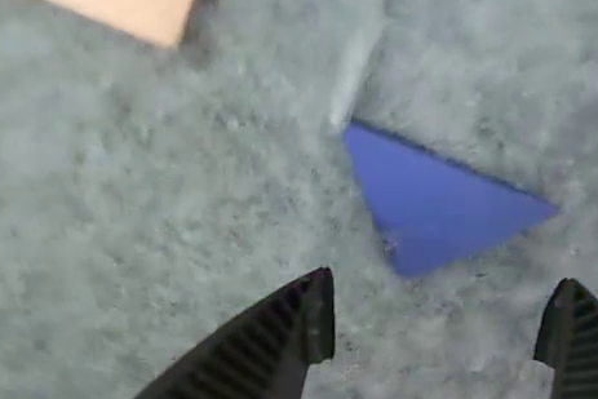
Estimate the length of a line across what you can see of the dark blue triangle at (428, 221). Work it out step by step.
Actual size ≈ 3.5 cm
Edges: (406, 275), (454, 160)
Size in pixels = √((454 - 406)² + (275 - 160)²) = 125 px
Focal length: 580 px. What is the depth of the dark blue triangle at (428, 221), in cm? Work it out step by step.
Distance = focal length · actual size / size in pixels = 580 · 3.5 / 125 = 16.2 cm
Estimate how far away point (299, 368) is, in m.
0.11
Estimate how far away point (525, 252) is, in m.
0.17
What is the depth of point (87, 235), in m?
0.15
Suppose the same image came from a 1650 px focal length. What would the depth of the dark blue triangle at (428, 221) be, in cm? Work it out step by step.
Distance = focal length · actual size / size in pixels = 1650 · 3.5 / 125 = 46.2 cm
